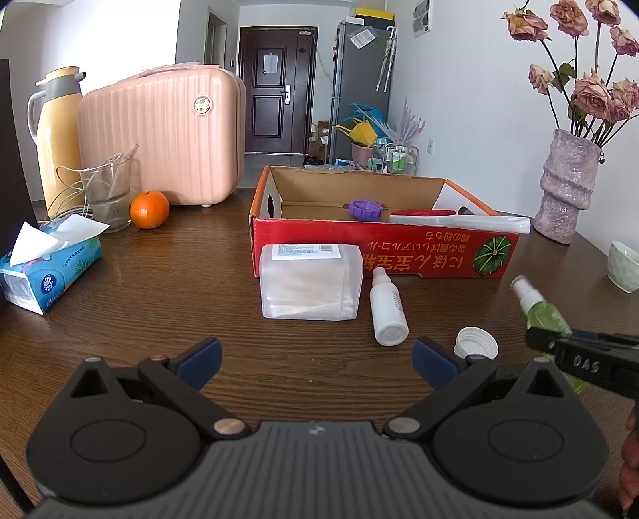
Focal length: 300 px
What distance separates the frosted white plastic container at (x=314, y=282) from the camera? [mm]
240 mm
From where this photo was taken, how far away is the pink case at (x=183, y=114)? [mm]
375 mm
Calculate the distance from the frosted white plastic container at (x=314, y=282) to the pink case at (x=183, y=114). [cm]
34.1 cm
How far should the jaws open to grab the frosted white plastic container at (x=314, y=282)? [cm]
8.3 cm
